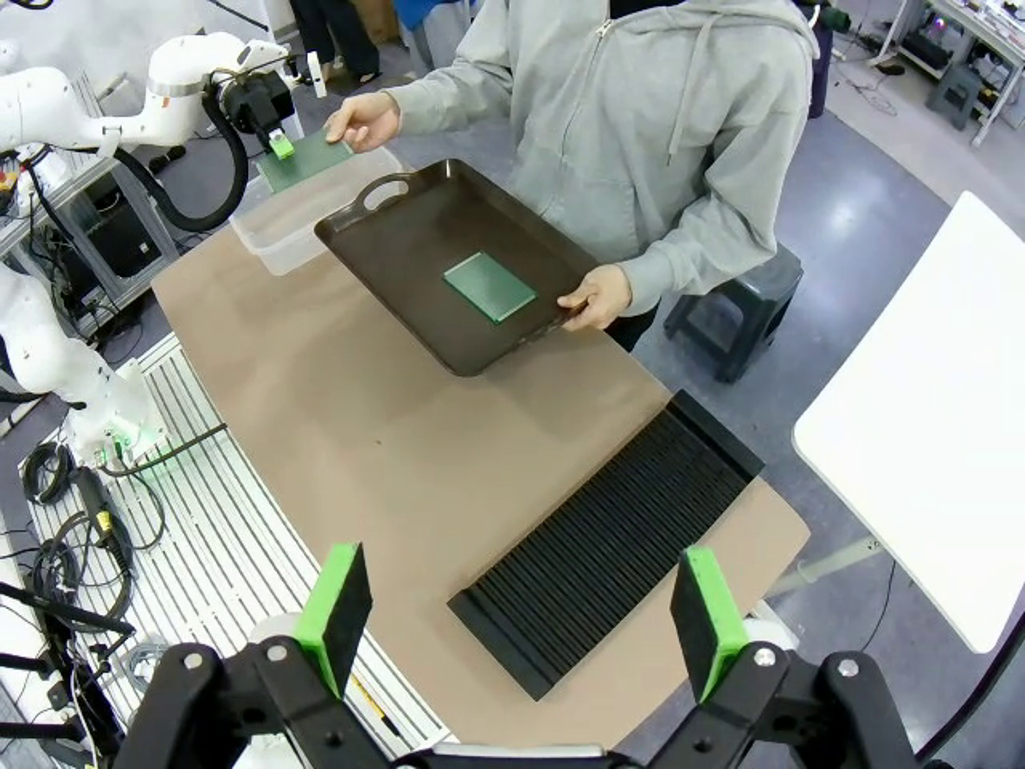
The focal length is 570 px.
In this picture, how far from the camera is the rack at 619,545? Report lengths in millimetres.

786

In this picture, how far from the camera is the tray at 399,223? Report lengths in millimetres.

867

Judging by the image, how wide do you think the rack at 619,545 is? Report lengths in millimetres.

175

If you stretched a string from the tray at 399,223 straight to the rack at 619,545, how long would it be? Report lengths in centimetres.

59.1

